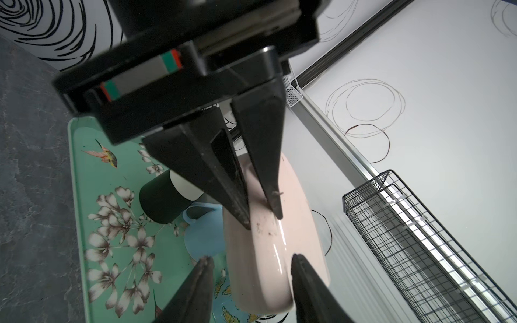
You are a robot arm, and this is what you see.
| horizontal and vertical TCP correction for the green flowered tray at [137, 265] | 16.6 centimeters left and 16.0 centimeters down |
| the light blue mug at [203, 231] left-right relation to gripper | left |
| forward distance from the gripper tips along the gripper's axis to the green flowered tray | 11.2 centimeters |
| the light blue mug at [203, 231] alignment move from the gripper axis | 9.5 centimeters left and 19.4 centimeters down |
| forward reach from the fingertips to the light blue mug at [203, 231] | 20.3 centimeters |
